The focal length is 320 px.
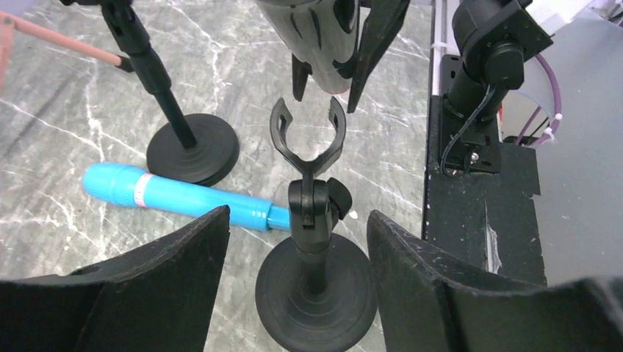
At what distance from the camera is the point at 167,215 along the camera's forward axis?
34.8cm

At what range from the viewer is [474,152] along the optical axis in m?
0.367

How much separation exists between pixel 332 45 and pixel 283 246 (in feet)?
0.660

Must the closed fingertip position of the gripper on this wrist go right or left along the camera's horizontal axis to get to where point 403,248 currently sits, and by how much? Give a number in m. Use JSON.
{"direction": "right", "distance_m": 0.034}

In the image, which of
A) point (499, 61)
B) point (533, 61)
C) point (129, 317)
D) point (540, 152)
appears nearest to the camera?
point (129, 317)

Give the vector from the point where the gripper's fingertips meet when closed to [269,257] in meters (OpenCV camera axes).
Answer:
(-0.034, 0.061, 0.162)

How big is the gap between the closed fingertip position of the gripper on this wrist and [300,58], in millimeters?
99

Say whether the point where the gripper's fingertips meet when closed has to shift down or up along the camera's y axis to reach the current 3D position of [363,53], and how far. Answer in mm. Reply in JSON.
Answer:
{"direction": "up", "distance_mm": 95}

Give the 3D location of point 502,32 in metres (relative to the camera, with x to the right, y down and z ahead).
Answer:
(0.177, -0.134, 0.288)

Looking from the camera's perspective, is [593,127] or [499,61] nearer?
[499,61]

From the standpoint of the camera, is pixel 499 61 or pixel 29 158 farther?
pixel 29 158

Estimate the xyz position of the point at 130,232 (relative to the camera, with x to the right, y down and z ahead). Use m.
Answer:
(-0.194, 0.058, 0.339)

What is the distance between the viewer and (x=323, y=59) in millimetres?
186

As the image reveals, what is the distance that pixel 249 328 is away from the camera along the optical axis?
288 millimetres

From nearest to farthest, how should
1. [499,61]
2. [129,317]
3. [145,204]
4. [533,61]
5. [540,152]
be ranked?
[129,317], [499,61], [145,204], [540,152], [533,61]

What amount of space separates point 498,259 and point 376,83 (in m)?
0.273

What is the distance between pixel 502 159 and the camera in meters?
0.374

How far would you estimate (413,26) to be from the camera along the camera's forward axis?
520 mm

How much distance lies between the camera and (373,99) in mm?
434

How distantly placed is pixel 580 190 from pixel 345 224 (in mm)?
268

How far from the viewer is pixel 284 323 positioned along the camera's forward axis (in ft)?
0.905

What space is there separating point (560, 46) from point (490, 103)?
0.247 m

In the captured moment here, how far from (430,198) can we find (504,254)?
0.089m

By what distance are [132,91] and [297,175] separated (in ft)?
0.919

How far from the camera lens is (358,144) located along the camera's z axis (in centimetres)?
39.6

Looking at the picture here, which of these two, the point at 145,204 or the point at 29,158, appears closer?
the point at 145,204

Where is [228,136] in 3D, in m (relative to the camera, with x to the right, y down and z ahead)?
(-0.100, -0.050, 0.387)
